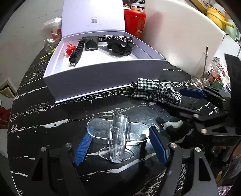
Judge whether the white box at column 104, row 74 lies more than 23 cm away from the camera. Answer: no
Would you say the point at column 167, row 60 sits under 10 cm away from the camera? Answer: no
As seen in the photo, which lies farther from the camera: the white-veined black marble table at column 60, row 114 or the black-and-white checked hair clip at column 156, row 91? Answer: the black-and-white checked hair clip
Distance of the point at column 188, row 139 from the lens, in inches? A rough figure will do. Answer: around 5 in
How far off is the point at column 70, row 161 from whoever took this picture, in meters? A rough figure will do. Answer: around 0.05 m
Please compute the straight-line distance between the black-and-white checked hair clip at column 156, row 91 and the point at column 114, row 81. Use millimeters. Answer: around 75 mm
